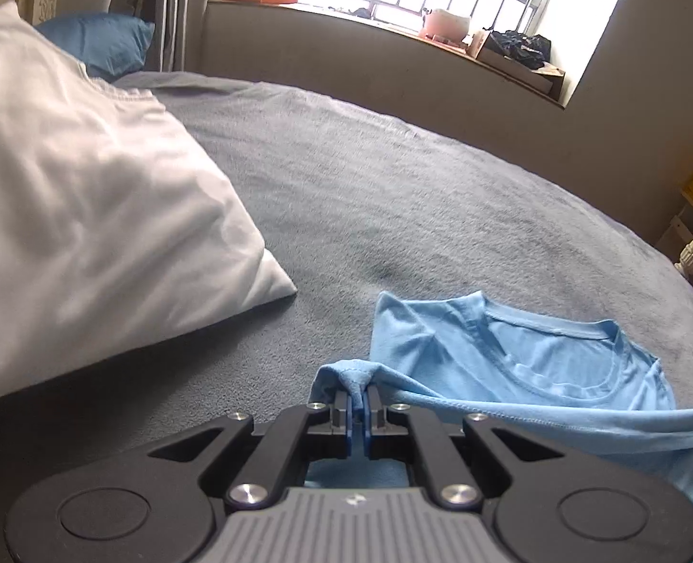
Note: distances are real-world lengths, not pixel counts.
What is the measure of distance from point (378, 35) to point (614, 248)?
1057 mm

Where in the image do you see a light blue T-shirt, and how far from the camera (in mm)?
(519, 353), 265 mm

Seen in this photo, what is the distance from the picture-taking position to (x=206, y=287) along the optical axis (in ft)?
0.663

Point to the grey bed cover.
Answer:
[400, 195]

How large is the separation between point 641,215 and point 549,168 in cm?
53.6

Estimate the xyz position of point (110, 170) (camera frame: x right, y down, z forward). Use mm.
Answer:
(-132, -64, 160)

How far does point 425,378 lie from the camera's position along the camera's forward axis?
220mm

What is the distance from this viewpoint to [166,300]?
0.180 m

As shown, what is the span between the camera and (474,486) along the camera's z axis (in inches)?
2.25

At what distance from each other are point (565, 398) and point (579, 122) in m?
1.310

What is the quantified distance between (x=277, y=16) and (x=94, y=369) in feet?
4.478

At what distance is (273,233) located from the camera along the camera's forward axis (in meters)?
0.289

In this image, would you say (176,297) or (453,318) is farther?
(453,318)

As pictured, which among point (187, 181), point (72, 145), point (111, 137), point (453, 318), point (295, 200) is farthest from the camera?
point (295, 200)

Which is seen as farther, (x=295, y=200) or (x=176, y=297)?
(x=295, y=200)

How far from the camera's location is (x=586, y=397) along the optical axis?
0.247 metres

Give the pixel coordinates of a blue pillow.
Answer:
(98,39)

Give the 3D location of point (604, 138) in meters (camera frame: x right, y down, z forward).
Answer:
(1.020, -0.592, 1.053)

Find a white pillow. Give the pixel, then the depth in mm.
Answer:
(79,219), 138 mm

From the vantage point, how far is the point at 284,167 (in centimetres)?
36.8

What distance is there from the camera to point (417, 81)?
1.137 metres
